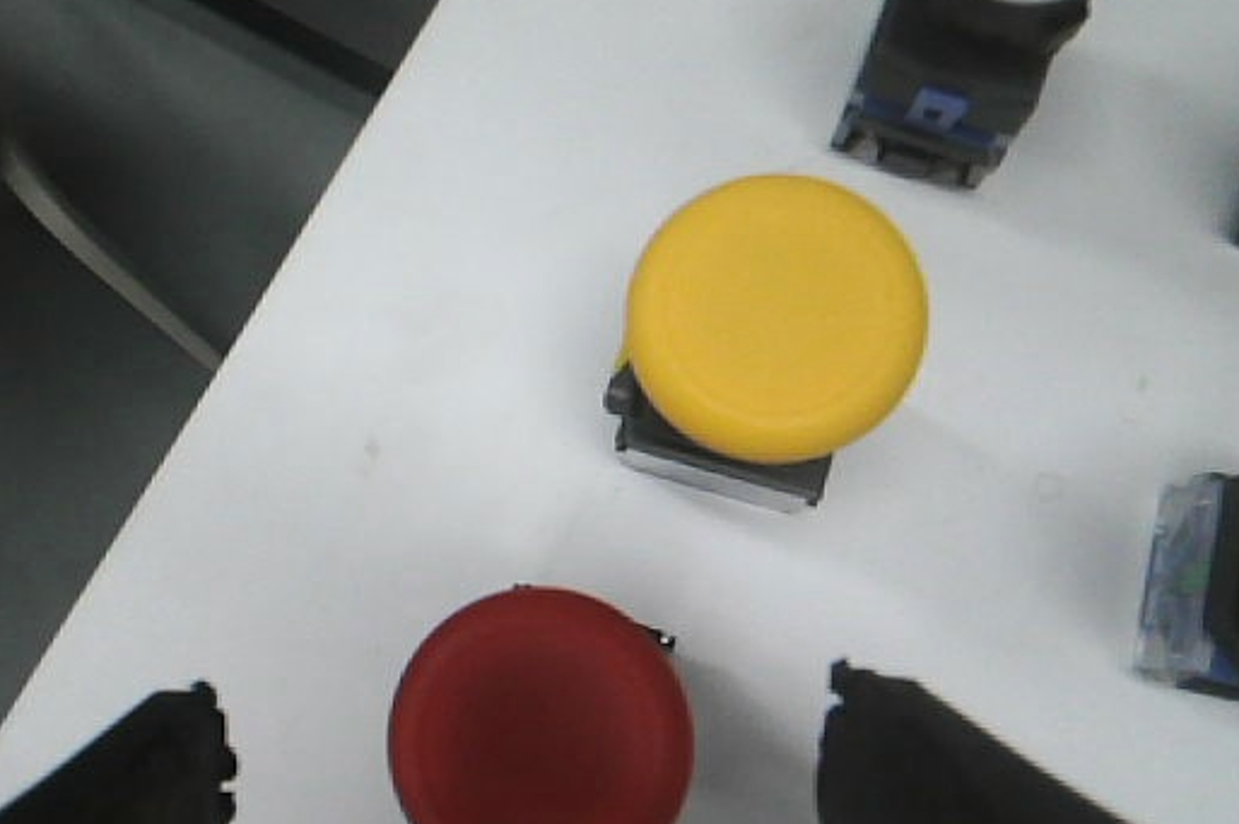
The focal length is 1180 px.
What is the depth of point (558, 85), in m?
0.24
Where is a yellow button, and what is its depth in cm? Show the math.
Position in the image: (777, 290)
Endpoints: (644, 253), (907, 384)
Size in the image = √((907 - 644)² + (384 - 253)²) = 294 px
Physical size ≈ 3.7 cm
Depth = focal length × physical size / size in the image = 1180 × 3.7 / 294 = 14.9 cm
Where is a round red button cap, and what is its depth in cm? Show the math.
Position in the image: (543, 736)
Endpoints: (399, 791), (683, 697)
Size in the image = √((683 - 399)² + (791 - 697)²) = 299 px
Physical size ≈ 3.7 cm
Depth = focal length × physical size / size in the image = 1180 × 3.7 / 299 = 14.6 cm
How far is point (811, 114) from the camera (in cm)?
23.2
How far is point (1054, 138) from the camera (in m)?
0.23
